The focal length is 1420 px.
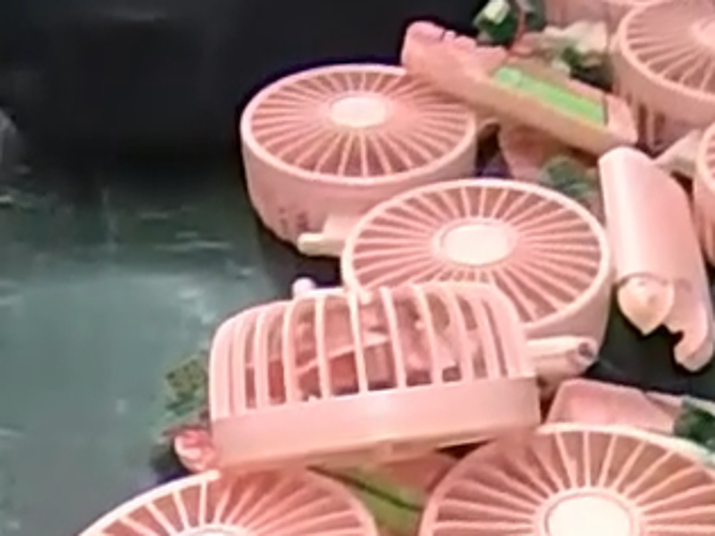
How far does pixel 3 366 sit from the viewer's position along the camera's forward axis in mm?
503

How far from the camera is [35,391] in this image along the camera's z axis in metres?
0.491

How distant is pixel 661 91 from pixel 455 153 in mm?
98

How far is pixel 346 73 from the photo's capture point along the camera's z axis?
0.567 meters

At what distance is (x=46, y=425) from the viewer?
0.473 metres

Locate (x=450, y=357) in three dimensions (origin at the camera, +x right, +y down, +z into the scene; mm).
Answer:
(24, 24, 374)

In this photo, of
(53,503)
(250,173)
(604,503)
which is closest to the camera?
(604,503)

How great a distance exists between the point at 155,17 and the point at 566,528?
31.4cm

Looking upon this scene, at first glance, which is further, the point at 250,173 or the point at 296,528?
the point at 250,173

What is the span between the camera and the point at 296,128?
0.535 m

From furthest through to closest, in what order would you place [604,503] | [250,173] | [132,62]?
[132,62] → [250,173] → [604,503]

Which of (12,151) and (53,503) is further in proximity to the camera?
(12,151)

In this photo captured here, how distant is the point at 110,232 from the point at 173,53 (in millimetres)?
87

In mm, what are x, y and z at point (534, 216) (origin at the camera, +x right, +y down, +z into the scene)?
(60, -17, 478)

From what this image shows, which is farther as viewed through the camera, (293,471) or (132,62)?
(132,62)

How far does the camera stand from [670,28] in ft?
1.935

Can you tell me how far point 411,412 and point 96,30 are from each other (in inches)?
11.63

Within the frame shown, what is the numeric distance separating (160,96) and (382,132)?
116mm

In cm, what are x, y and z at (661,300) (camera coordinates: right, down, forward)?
(9.9, 1.1, 45.8)

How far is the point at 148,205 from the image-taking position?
0.572 meters

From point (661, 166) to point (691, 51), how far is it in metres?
0.069

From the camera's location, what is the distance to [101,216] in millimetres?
574

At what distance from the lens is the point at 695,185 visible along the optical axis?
51.9cm
